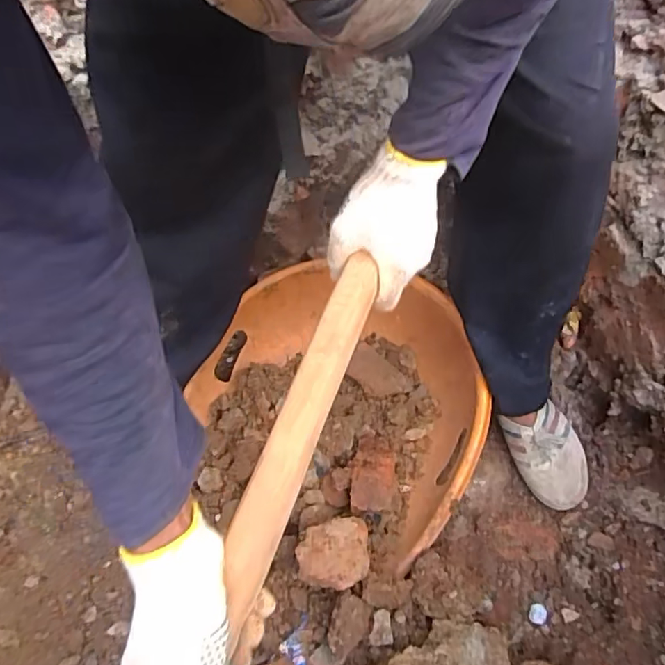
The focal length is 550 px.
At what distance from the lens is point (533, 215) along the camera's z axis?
20.86 inches

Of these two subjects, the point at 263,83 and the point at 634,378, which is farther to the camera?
the point at 634,378

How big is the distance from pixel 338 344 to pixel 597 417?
0.553m

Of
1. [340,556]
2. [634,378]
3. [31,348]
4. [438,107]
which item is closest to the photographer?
[31,348]

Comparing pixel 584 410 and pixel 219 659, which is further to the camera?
pixel 584 410

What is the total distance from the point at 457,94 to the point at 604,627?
0.680m

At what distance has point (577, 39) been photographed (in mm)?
452

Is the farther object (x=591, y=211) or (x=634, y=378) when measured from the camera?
(x=634, y=378)

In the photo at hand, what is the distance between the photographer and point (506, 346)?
68.6 cm

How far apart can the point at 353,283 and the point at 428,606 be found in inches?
16.65

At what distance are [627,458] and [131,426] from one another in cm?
69.9

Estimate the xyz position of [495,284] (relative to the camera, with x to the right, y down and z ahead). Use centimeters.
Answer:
(18.9, -5.4, 63.1)

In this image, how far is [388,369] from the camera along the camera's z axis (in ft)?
2.816

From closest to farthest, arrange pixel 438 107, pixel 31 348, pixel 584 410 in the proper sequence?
1. pixel 31 348
2. pixel 438 107
3. pixel 584 410

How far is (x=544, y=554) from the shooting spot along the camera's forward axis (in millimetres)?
757

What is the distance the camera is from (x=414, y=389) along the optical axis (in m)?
0.850

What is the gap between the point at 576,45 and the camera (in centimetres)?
45.4

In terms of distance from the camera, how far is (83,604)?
74.7 cm

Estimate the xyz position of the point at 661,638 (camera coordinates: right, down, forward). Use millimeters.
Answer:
(412, 383, 652)

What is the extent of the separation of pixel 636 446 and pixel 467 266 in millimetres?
367

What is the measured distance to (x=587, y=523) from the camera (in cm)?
75.5

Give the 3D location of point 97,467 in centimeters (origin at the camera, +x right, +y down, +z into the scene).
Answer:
(-13.6, 7.9, 31.6)

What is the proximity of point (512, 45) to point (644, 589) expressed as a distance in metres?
0.669
